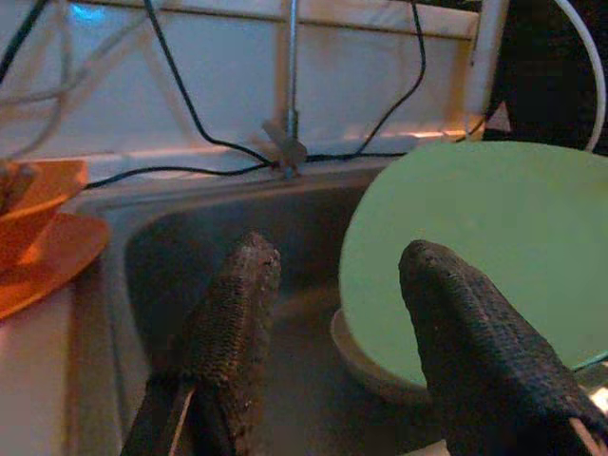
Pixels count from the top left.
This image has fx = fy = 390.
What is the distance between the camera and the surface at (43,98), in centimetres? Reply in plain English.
Looks like 40.6 cm.

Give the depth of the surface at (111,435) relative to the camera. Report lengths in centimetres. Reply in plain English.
Close to 17.4 cm.

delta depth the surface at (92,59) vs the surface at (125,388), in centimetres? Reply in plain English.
20.9 cm more distance.

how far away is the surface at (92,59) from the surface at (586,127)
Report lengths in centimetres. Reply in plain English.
Straight line: 57.5 cm.

